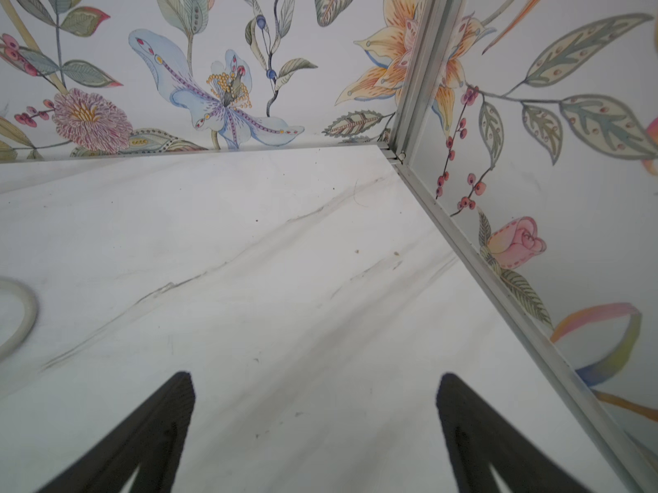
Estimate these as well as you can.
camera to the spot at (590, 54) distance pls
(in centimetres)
Approximately 24.7 cm.
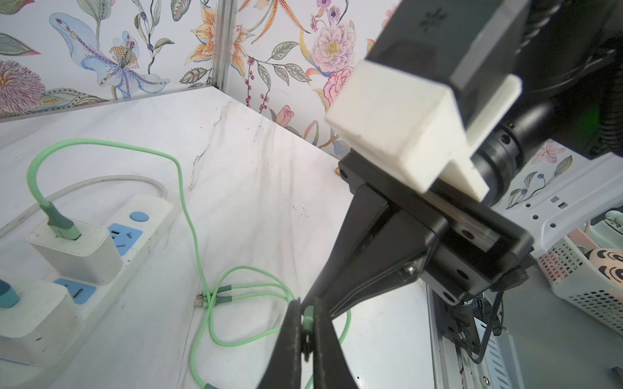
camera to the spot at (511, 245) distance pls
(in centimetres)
Approximately 9.2 cm.
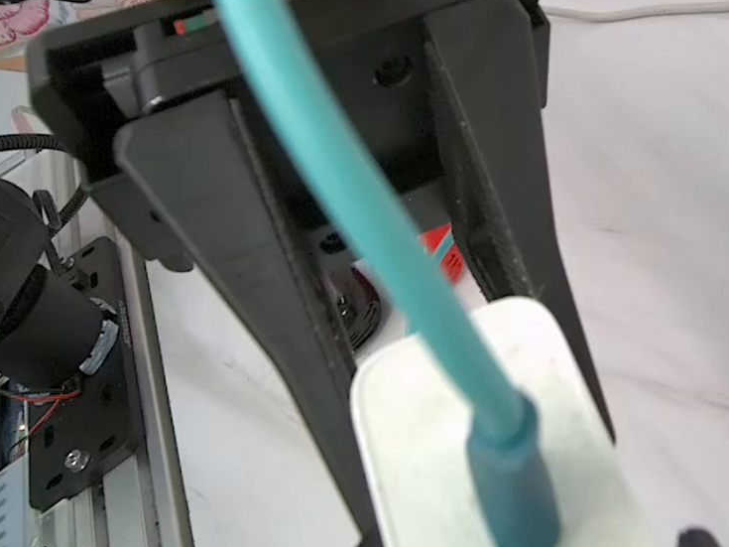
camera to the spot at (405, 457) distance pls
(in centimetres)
Approximately 9.0 cm.
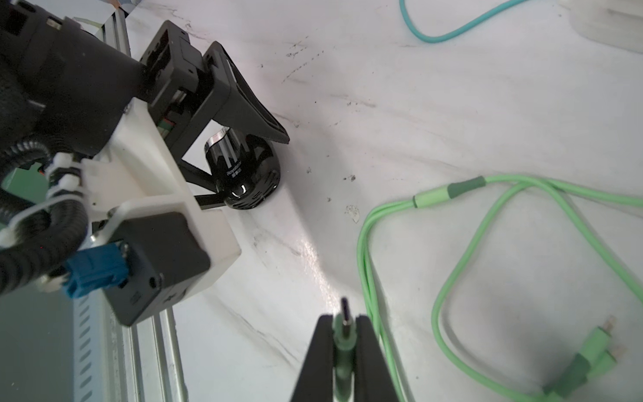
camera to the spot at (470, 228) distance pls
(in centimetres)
Approximately 16.6 cm.
